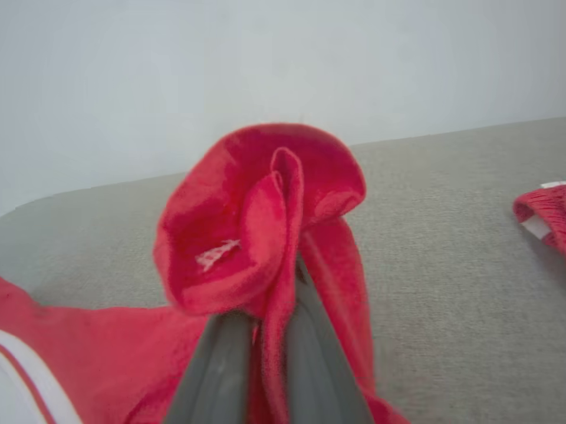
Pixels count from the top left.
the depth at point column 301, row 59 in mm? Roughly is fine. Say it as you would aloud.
four hundred fifty-three millimetres

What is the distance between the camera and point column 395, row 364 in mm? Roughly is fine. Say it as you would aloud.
one hundred thirty-eight millimetres

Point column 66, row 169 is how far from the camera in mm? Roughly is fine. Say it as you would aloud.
six hundred eighty-four millimetres

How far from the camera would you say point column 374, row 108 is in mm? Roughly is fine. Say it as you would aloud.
four hundred seventy millimetres

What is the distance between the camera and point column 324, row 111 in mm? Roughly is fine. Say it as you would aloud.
four hundred eighty-nine millimetres

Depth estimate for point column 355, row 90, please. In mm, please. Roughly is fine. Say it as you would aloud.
four hundred sixty-one millimetres

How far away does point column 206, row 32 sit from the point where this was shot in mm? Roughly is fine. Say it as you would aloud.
four hundred sixty millimetres

